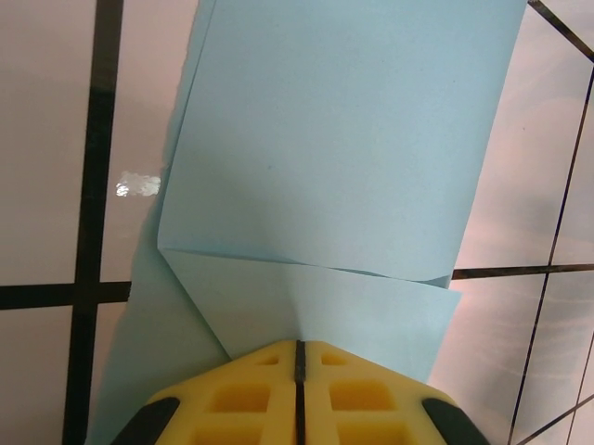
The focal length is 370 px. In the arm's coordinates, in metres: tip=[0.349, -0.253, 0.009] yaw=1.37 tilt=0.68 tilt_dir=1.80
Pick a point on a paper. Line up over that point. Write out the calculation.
Paper: pixel (391, 322)
Spot straight below the gripper: (296, 355)
Error right in the picture: about 0.035 m
Error up in the picture: about 0.000 m
Picture right, in the arm's axes = (cos(yaw), sin(yaw)) = (cos(1.37), sin(1.37)) = (0.199, 0.980)
Picture up, in the arm's axes = (-sin(yaw), cos(yaw)) = (-0.980, 0.199)
Move = error right * picture right + error up * picture up = 0.035 * (0.199, 0.980) + 0.000 * (-0.980, 0.199) = (0.007, 0.034) m
New position = tip + move = (0.349, -0.253) + (0.007, 0.034) = (0.356, -0.219) m
Length of the move = sqrt(0.007^2 + 0.034^2) = 0.035 m
Already lined up (within 0.02 m)? 0.035 >= 0.02, so no
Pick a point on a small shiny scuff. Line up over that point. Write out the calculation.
Small shiny scuff: pixel (133, 184)
Spot straight below the gripper: (296, 355)
Error right in the picture: about -0.037 m
Error up in the picture: about 0.047 m
Picture right, in the arm's axes = (cos(yaw), sin(yaw)) = (cos(1.37), sin(1.37)) = (0.199, 0.980)
Picture up, in the arm's axes = (-sin(yaw), cos(yaw)) = (-0.980, 0.199)
Move = error right * picture right + error up * picture up = -0.037 * (0.199, 0.980) + 0.047 * (-0.980, 0.199) = (-0.053, -0.027) m
New position = tip + move = (0.349, -0.253) + (-0.053, -0.027) = (0.296, -0.280) m
Length of the move = sqrt((-0.053)^2 + (-0.027)^2) = 0.059 m
Already lined up (within 0.02 m)? 0.059 >= 0.02, so no
